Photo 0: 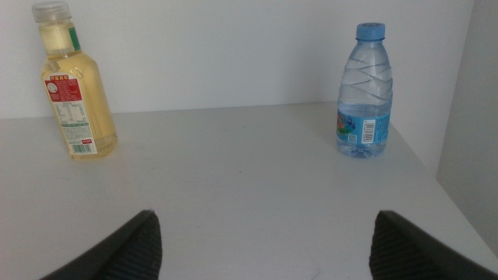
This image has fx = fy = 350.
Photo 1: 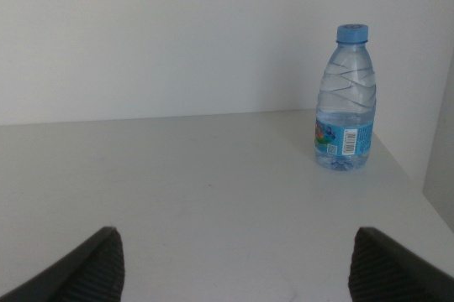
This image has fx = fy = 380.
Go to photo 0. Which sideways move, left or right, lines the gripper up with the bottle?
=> left
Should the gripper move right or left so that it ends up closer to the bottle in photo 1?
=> right
